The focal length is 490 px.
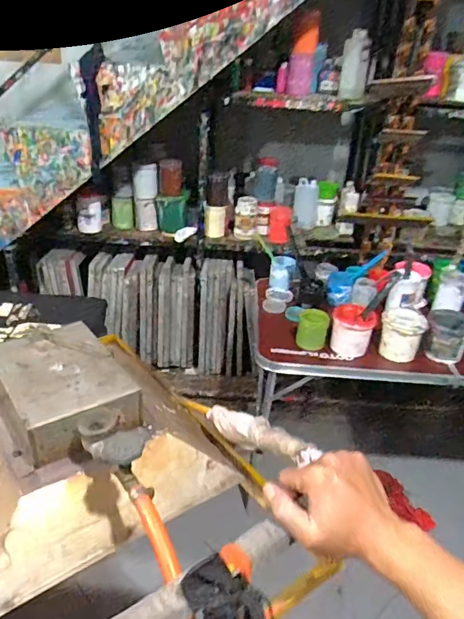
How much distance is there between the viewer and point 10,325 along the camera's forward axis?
109.7 centimetres

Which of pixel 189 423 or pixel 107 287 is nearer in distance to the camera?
pixel 189 423

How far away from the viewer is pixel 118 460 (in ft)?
1.656

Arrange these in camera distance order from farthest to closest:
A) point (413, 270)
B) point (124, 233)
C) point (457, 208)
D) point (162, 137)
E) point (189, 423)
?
point (457, 208), point (124, 233), point (162, 137), point (413, 270), point (189, 423)

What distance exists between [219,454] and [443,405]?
61.65 inches

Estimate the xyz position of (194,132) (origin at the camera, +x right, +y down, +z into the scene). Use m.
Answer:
(-0.140, -0.661, 1.853)

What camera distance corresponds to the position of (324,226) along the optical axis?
2.244 metres

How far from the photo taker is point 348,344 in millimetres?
1460

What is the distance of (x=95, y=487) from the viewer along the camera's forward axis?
60.0 centimetres

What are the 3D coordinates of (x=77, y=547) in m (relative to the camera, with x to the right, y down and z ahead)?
(-0.181, 0.278, 0.571)

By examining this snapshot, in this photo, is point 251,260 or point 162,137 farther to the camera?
point 251,260

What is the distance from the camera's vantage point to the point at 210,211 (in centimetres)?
202.4

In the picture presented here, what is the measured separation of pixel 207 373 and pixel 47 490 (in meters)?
1.736

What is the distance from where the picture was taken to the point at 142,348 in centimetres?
224.3

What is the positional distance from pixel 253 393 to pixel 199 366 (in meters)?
0.282

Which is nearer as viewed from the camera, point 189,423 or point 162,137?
point 189,423

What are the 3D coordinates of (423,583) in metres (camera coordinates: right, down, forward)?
(0.164, 0.235, 0.420)

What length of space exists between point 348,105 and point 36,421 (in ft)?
5.266

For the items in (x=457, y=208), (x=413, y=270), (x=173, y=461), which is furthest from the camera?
(x=457, y=208)

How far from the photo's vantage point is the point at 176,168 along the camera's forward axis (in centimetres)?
193.8

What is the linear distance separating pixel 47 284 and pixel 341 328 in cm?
126.7

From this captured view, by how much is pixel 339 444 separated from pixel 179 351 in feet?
2.684

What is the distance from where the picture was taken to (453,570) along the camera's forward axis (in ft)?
1.377
